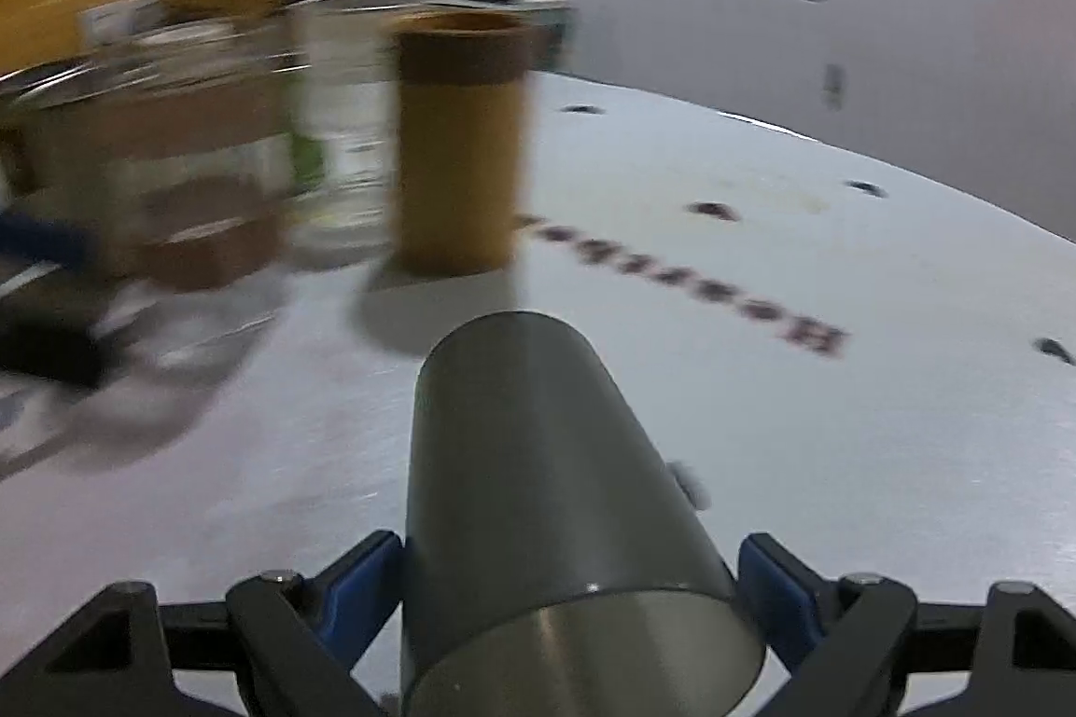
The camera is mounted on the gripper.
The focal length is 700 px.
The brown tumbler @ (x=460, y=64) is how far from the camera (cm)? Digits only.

26.5

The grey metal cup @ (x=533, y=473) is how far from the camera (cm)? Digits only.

11.7

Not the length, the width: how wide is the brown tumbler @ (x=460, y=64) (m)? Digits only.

0.055

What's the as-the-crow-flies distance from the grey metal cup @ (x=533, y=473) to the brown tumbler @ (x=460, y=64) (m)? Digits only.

0.211

